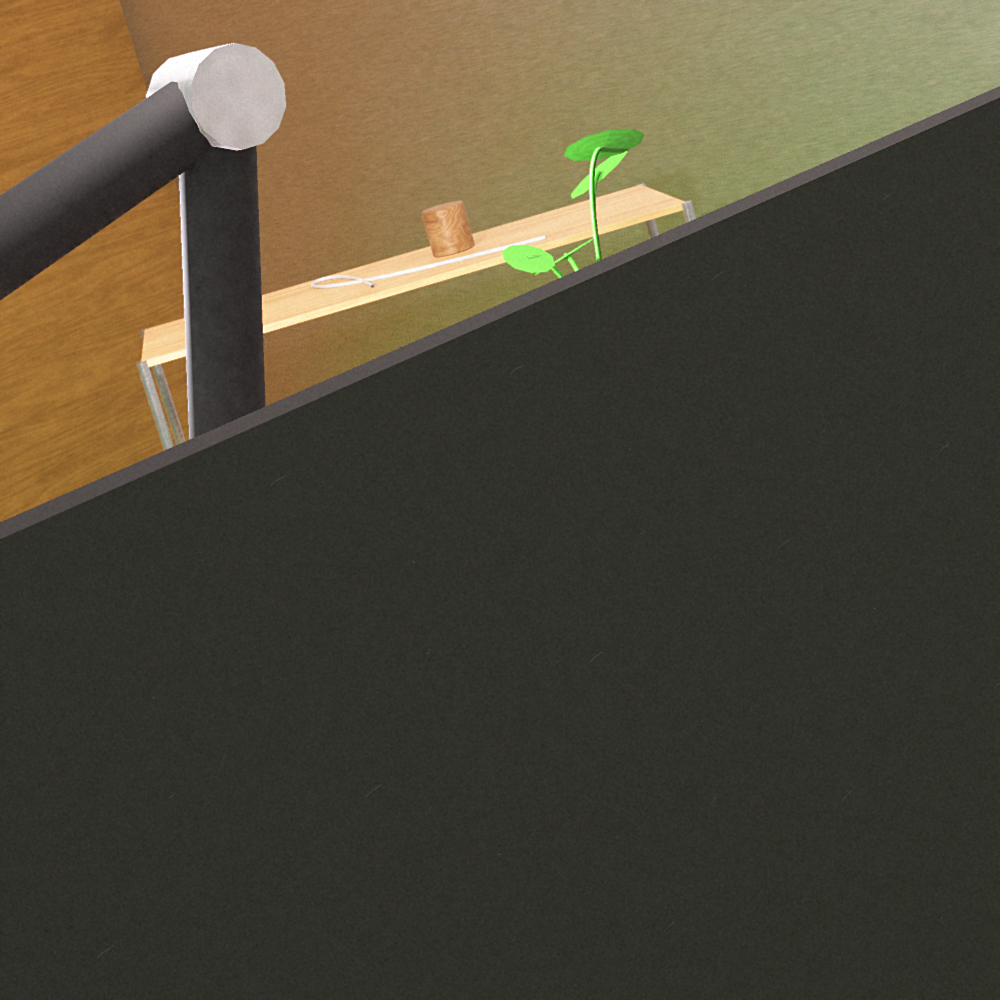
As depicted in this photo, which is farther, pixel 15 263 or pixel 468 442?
pixel 15 263

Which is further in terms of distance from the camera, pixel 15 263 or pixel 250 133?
pixel 250 133

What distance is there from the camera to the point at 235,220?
1342 mm

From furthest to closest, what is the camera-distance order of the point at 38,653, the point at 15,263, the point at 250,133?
the point at 250,133 > the point at 15,263 > the point at 38,653

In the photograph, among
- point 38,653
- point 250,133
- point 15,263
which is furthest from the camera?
point 250,133

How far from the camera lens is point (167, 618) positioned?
0.64 metres

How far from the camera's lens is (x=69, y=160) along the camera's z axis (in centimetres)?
127.9

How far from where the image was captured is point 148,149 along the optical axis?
1.30 m

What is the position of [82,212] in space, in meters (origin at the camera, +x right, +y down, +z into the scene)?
(-0.240, -0.165, 1.270)

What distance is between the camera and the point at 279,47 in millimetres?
5343

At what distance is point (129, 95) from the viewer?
5.61m

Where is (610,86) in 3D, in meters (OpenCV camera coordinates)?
(0.241, -0.902, 4.830)

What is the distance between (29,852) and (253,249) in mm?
780

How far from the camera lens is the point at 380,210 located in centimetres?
534.3

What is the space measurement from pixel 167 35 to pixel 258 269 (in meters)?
4.36

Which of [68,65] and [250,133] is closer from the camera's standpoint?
[250,133]

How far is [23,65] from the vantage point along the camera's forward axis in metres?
5.35

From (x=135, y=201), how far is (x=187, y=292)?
0.07 meters

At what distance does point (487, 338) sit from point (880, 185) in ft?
0.70

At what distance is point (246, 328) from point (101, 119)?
434.6cm

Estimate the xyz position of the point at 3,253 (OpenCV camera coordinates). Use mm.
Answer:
(-278, -138, 1237)

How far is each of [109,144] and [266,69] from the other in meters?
0.11

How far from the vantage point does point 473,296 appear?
5.27 meters
